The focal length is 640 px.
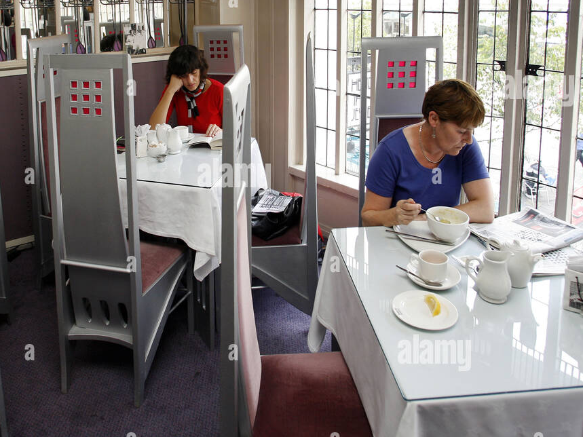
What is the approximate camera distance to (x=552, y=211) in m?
3.23

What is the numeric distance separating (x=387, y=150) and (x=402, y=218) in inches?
14.1

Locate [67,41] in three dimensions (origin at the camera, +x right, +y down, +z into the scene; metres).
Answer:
(-1.37, -1.09, 3.80)

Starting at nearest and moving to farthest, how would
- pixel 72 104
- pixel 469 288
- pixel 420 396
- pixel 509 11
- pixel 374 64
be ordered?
1. pixel 420 396
2. pixel 469 288
3. pixel 72 104
4. pixel 509 11
5. pixel 374 64

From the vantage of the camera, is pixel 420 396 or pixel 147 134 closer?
pixel 420 396

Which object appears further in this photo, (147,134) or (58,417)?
(147,134)

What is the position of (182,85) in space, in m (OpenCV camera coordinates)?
(-0.68, -0.84, 3.96)

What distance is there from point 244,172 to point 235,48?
292 centimetres

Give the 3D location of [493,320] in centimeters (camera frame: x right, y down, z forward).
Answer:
(52, 26, 171)

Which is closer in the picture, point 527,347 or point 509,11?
point 527,347

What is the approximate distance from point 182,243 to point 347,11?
2.11 metres

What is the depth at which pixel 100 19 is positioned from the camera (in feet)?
14.8

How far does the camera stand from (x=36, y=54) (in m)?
3.51

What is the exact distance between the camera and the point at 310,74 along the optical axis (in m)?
2.74

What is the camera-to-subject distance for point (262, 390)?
6.19 ft

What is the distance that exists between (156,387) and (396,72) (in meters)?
1.80

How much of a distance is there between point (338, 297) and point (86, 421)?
48.2 inches

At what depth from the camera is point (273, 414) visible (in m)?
1.78

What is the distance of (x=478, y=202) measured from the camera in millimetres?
2527

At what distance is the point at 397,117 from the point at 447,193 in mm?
587

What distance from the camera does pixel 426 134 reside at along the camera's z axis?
102 inches

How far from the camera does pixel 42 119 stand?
3675mm

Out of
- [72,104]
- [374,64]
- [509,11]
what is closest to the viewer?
[72,104]
